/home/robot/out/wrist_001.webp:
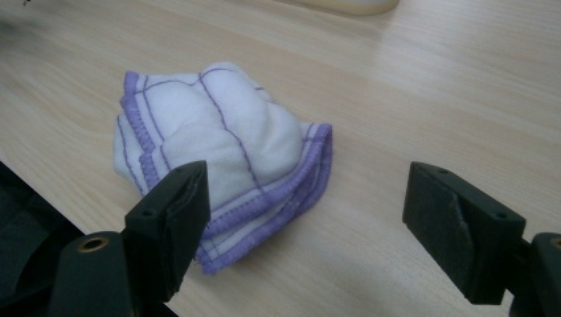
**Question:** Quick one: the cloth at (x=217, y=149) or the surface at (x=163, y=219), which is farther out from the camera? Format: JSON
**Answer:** {"answer": "cloth at (x=217, y=149)"}

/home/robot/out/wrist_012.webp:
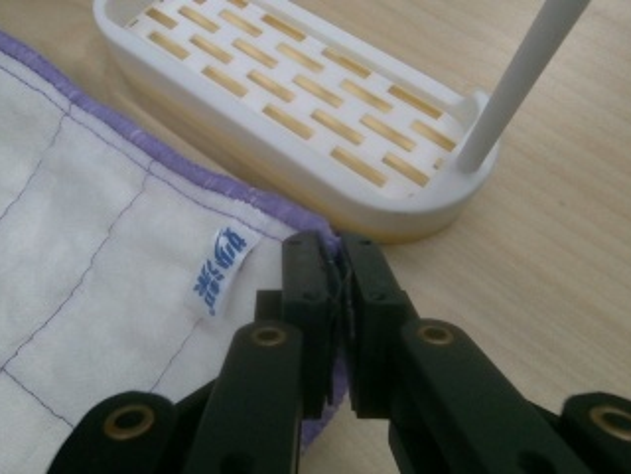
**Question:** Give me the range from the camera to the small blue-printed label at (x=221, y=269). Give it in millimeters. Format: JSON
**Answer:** {"answer_mm": 118}

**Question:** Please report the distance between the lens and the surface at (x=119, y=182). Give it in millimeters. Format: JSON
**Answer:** {"answer_mm": 142}

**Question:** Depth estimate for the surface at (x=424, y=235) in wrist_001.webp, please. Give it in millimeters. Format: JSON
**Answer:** {"answer_mm": 89}

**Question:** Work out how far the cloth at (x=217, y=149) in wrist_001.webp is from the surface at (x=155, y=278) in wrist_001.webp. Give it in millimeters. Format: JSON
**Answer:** {"answer_mm": 74}

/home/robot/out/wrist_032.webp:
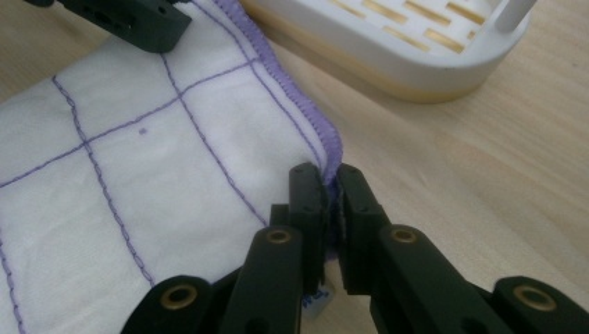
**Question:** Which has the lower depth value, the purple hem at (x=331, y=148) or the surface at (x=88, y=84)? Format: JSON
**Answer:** {"answer": "purple hem at (x=331, y=148)"}

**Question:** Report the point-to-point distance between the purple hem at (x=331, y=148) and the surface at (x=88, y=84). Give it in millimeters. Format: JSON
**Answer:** {"answer_mm": 128}

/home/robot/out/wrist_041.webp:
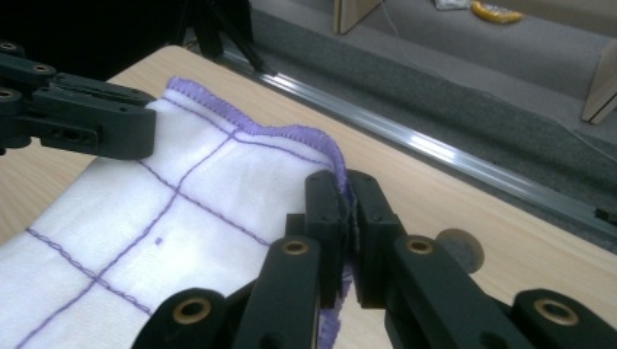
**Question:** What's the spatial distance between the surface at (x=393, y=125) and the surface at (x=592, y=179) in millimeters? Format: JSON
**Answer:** {"answer_mm": 691}

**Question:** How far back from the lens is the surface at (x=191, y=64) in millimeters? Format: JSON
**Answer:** {"answer_mm": 514}

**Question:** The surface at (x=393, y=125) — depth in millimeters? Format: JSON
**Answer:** {"answer_mm": 1226}

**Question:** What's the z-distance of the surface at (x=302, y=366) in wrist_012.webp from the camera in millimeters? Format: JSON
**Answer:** {"answer_mm": 71}

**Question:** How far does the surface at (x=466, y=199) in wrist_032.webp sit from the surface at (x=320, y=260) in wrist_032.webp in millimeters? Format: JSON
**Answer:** {"answer_mm": 73}

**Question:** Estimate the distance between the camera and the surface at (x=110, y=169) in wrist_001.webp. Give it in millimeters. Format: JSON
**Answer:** {"answer_mm": 186}

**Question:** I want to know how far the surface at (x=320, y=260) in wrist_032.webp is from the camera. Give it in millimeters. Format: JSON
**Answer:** {"answer_mm": 76}

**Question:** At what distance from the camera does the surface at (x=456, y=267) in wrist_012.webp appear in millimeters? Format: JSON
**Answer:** {"answer_mm": 150}

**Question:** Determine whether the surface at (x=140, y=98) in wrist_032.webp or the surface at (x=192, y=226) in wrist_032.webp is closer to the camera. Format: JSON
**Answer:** {"answer": "surface at (x=192, y=226) in wrist_032.webp"}

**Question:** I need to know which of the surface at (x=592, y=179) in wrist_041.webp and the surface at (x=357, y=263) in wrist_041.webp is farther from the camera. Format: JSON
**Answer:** {"answer": "surface at (x=592, y=179) in wrist_041.webp"}

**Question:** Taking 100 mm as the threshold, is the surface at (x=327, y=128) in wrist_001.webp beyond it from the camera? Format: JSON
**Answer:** {"answer": true}

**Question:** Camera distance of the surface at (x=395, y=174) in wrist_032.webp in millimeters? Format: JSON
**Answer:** {"answer_mm": 122}

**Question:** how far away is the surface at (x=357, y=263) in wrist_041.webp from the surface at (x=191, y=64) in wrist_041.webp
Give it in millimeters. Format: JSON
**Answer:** {"answer_mm": 520}

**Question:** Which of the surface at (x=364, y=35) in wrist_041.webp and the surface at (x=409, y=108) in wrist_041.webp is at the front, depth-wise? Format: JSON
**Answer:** {"answer": "surface at (x=409, y=108) in wrist_041.webp"}

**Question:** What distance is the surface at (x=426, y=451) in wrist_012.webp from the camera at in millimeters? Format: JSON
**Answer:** {"answer_mm": 64}

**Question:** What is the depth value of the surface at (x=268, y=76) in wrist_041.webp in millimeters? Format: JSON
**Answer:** {"answer_mm": 1426}

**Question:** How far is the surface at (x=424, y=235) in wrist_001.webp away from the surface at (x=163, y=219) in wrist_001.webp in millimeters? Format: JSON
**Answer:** {"answer_mm": 76}

